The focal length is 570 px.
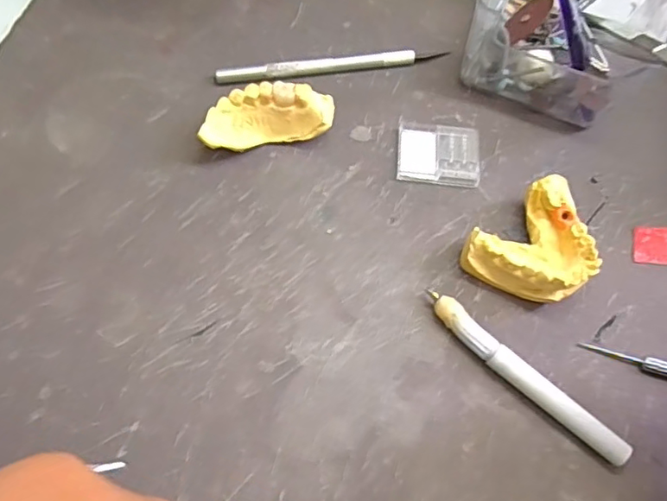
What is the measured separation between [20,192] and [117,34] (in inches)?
4.37

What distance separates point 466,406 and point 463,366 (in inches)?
0.73

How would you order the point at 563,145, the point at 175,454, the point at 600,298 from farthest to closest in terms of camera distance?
the point at 563,145, the point at 600,298, the point at 175,454

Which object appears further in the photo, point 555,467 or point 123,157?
point 123,157

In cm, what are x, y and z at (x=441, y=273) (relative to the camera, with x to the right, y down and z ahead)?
(5.5, 1.2, 28.9)

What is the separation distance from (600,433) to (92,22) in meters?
0.348

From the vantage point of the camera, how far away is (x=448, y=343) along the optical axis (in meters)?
0.276

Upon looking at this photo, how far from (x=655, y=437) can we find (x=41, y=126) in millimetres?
345

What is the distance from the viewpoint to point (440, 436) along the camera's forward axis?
0.851 feet

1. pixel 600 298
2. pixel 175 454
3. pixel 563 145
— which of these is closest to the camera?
pixel 175 454

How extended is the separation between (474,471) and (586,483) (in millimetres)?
51

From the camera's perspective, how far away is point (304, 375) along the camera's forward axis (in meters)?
0.266

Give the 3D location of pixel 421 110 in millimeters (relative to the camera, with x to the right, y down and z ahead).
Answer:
(50, -81, 326)

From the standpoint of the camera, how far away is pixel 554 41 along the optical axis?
12.69 inches

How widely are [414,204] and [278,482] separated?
6.02 inches

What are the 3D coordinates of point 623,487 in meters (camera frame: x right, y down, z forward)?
(0.131, 0.107, 0.257)

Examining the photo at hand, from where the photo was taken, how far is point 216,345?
10.59 inches

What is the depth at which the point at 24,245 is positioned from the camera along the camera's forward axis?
0.279 metres

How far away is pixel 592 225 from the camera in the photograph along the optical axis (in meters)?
0.305

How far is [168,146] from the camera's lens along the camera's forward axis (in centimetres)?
30.6

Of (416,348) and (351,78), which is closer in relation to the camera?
(416,348)

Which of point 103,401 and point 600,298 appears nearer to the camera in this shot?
point 103,401

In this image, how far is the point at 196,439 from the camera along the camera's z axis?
0.829 ft
